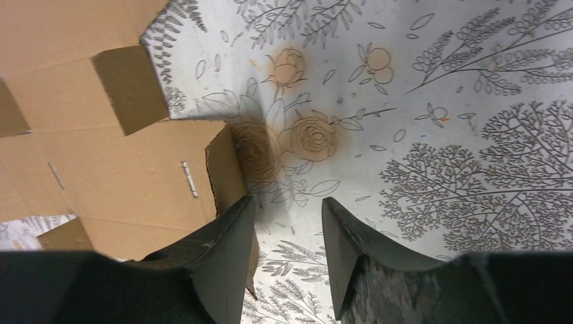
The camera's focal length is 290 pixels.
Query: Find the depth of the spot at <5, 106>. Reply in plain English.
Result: The spot at <5, 106> has a depth from the camera of 9.8 inches.
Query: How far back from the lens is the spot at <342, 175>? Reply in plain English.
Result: From the viewpoint of this photo, the spot at <342, 175> is 6.5 inches away.
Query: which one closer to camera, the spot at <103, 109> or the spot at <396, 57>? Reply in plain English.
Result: The spot at <103, 109> and the spot at <396, 57> differ in depth, and the closer of them is the spot at <396, 57>.
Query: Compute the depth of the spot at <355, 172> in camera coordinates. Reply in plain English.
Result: The distance from the camera to the spot at <355, 172> comes out to 6.3 inches.
